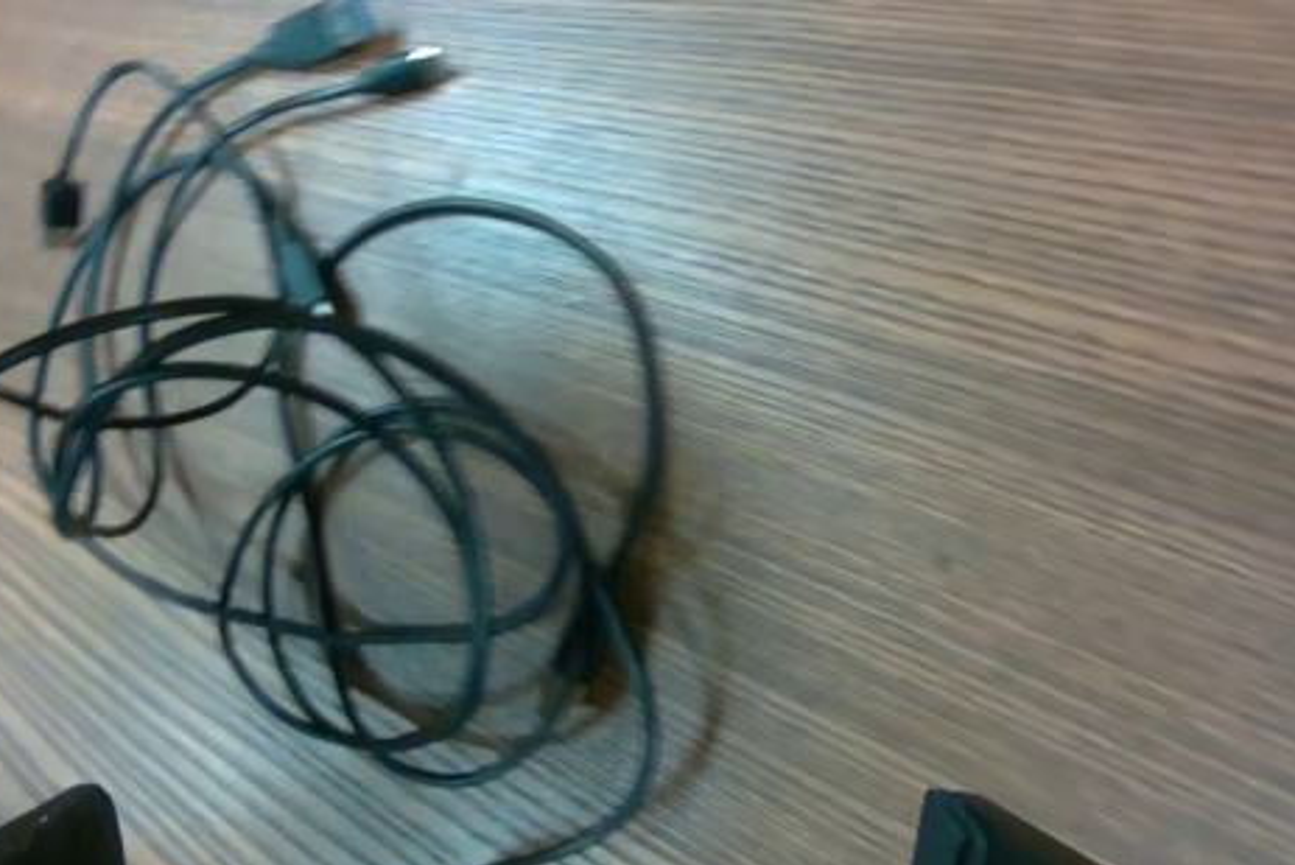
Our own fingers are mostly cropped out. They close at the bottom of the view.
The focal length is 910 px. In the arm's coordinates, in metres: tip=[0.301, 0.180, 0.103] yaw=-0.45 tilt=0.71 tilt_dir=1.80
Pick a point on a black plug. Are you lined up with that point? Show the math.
Black plug: pixel (57, 186)
Going straight down, the gripper lands at: (787, 711)
Offset right in the picture ≈ -0.266 m
Offset up in the picture ≈ 0.176 m
Picture right, in the arm's axes = (cos(yaw), sin(yaw)) = (cos(-0.45), sin(-0.45)) = (0.900, -0.435)
Picture up, in the arm's axes = (-sin(yaw), cos(yaw)) = (0.435, 0.900)
Move = offset right * picture right + offset up * picture up = -0.266 * (0.900, -0.435) + 0.176 * (0.435, 0.900) = (-0.163, 0.274) m
Target = tip + move = (0.301, 0.180) + (-0.163, 0.274) = (0.138, 0.454) m
Distance to move = sqrt((-0.163)^2 + 0.274^2) = 0.319 m
Lined up (within 0.02 m)? 0.319 >= 0.02, so no
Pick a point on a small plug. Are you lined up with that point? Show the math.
Small plug: pixel (412, 71)
Going straight down, the gripper lands at: (787, 711)
Offset right in the picture ≈ -0.102 m
Offset up in the picture ≈ 0.175 m
Picture right, in the arm's axes = (cos(yaw), sin(yaw)) = (cos(-0.45), sin(-0.45)) = (0.900, -0.435)
Picture up, in the arm's axes = (-sin(yaw), cos(yaw)) = (0.435, 0.900)
Move = offset right * picture right + offset up * picture up = -0.102 * (0.900, -0.435) + 0.175 * (0.435, 0.900) = (-0.016, 0.202) m
Target = tip + move = (0.301, 0.180) + (-0.016, 0.202) = (0.285, 0.382) m
Distance to move = sqrt((-0.016)^2 + 0.202^2) = 0.203 m
Lined up (within 0.02 m)? 0.203 >= 0.02, so no
